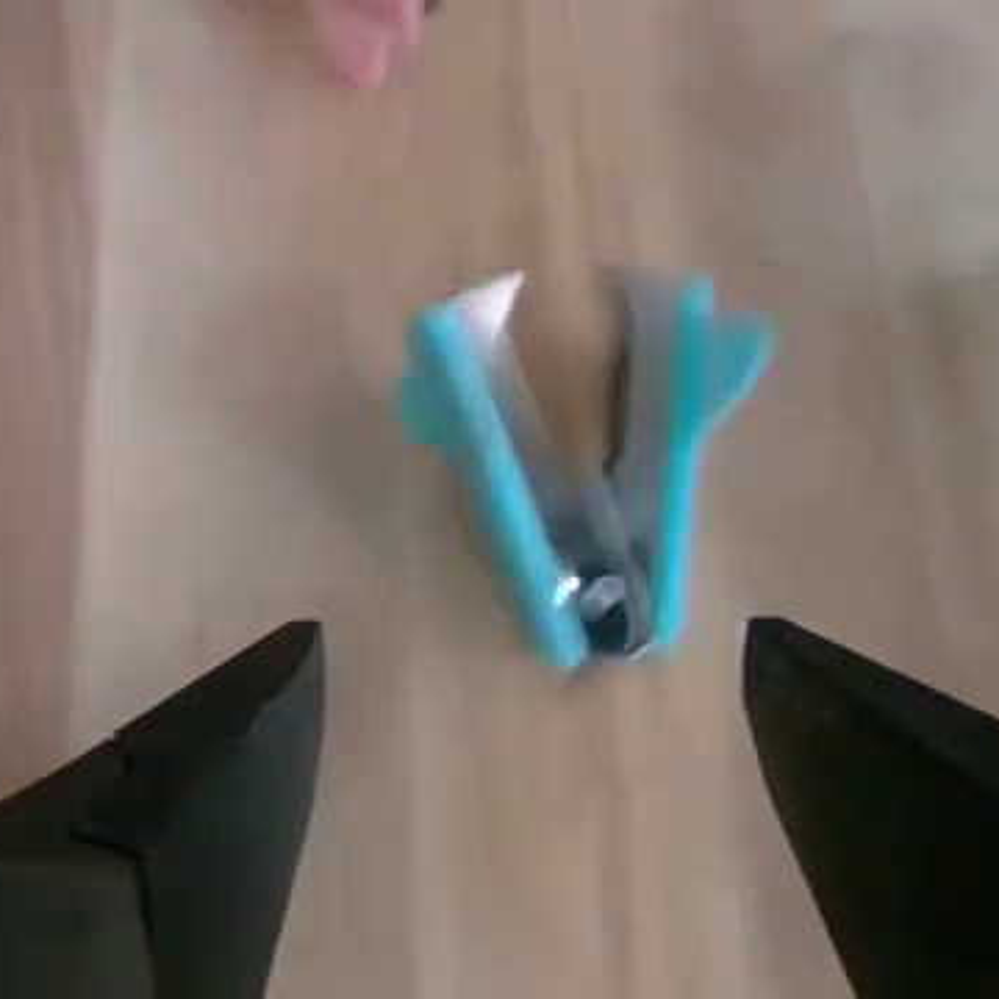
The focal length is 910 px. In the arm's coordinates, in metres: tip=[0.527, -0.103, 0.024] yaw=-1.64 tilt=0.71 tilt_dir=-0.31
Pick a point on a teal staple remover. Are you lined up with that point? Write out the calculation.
Teal staple remover: at (581, 487)
Going straight down, the gripper lands at: (503, 679)
Error right in the image ≈ 0.010 m
Error up in the image ≈ 0.028 m
Image right, in the arm's axes = (cos(yaw), sin(yaw)) = (cos(-1.64), sin(-1.64)) = (-0.069, -0.998)
Image up, in the arm's axes = (-sin(yaw), cos(yaw)) = (0.998, -0.069)
Move = error right × image right + error up × image up = 0.010 × (-0.069, -0.998) + 0.028 × (0.998, -0.069) = (0.027, -0.012) m
New position = tip + move = (0.527, -0.103) + (0.027, -0.012) = (0.554, -0.115) m
Distance to move = √(0.027² + (-0.012)²) = 0.030 m
Lined up (within 0.02 m)? 0.030 ≥ 0.02, so no
